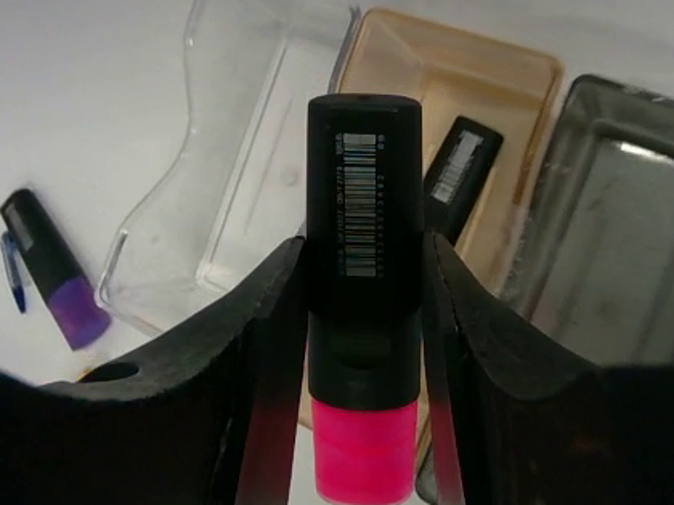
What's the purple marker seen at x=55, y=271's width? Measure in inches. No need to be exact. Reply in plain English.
roughly 1 in
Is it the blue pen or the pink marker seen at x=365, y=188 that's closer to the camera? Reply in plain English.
The pink marker is closest.
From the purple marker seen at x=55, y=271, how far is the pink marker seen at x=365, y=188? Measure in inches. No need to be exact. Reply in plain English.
approx 11 in
